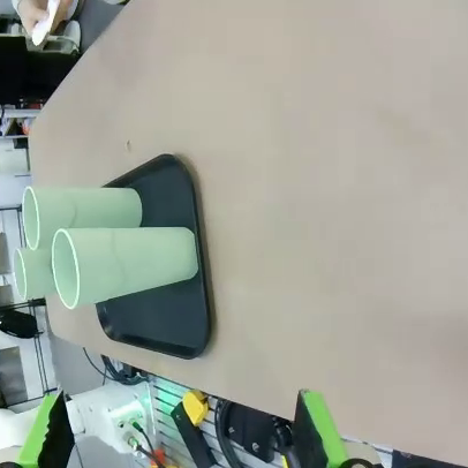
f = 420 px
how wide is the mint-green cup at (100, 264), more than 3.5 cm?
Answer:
yes
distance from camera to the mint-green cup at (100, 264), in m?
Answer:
approx. 0.416 m
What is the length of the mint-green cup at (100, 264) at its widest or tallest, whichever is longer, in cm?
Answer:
approx. 16.6 cm
